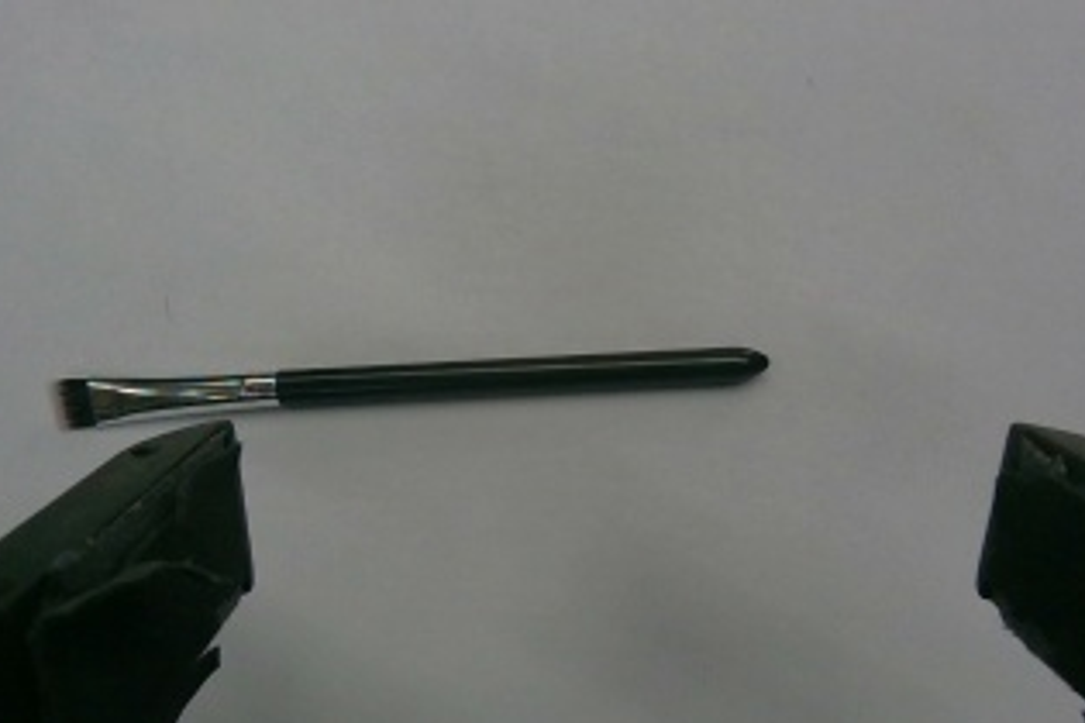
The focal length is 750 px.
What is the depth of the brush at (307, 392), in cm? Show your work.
True span ≈ 15.1 cm
Endpoints: (60, 405), (766, 370)
Apparent span = √((766 − 60)² + (405 − 370)²) = 707 px
Depth = focal length × true span / apparent span = 750 × 15.1 / 707 = 16.0 cm
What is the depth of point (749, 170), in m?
0.18
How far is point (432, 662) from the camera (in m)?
0.15
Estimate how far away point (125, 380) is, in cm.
16.1
